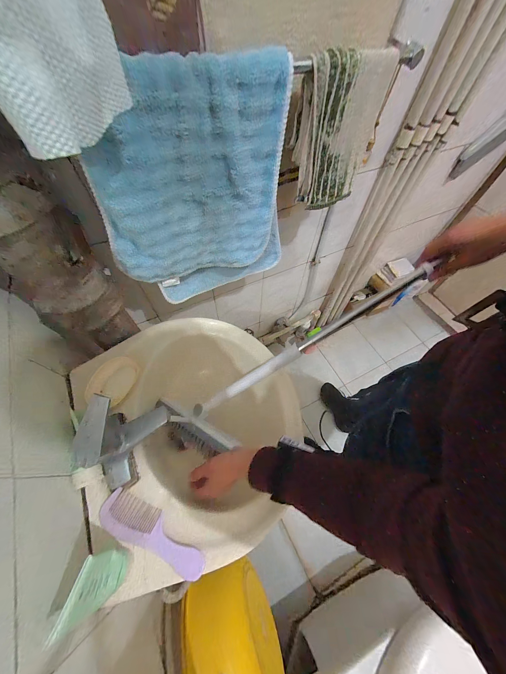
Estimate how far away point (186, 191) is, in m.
0.41
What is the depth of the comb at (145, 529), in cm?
36.7
